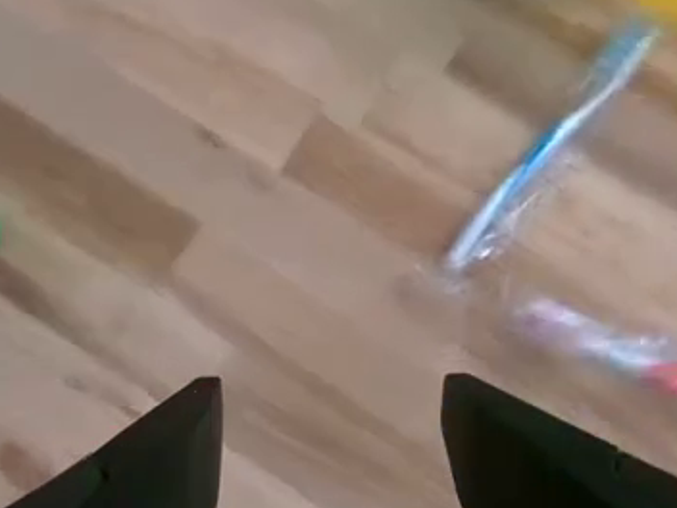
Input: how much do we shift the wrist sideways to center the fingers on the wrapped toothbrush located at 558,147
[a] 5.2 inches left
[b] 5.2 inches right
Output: b
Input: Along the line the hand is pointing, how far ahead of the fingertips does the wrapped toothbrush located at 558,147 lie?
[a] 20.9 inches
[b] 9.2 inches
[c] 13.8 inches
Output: b
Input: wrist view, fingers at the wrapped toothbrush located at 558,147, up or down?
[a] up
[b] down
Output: a
